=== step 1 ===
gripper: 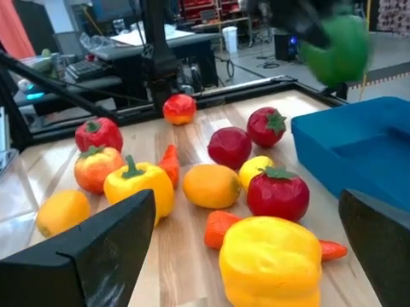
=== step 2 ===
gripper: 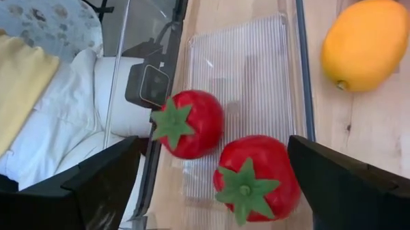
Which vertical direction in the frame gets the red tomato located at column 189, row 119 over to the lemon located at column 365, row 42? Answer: Up
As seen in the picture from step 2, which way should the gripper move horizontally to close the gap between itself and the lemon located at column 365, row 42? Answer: Right
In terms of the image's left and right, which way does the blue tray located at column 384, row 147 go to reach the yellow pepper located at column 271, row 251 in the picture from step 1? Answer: Left
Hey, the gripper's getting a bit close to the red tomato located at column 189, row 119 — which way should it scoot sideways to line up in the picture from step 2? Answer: Left
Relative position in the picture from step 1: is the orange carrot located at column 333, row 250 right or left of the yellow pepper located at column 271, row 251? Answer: Right
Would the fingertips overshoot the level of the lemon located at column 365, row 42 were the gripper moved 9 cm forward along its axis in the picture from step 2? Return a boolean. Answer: True
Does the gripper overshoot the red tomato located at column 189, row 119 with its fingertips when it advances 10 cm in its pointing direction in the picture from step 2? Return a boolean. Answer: True
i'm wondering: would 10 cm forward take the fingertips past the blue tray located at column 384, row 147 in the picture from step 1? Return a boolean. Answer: False
